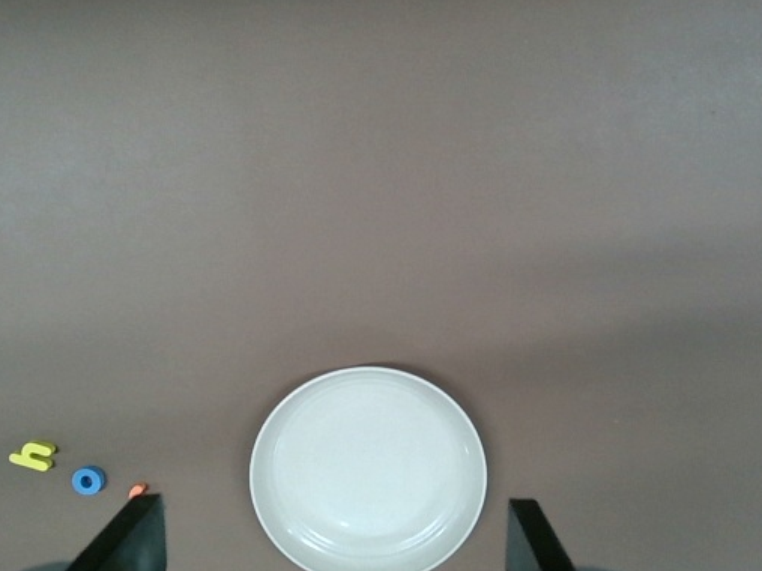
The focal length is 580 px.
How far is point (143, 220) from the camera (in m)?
0.472
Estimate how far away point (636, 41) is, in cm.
45.0
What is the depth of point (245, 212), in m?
0.472
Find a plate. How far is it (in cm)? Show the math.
Location: (367, 469)
Edges: (250, 476), (486, 476)
Size in pixels = 486 - 250 = 236 px
Actual size ~ 19.9 cm
Depth = focal length * actual size / size in pixels = 580 * 19.9 / 236 = 48.9 cm
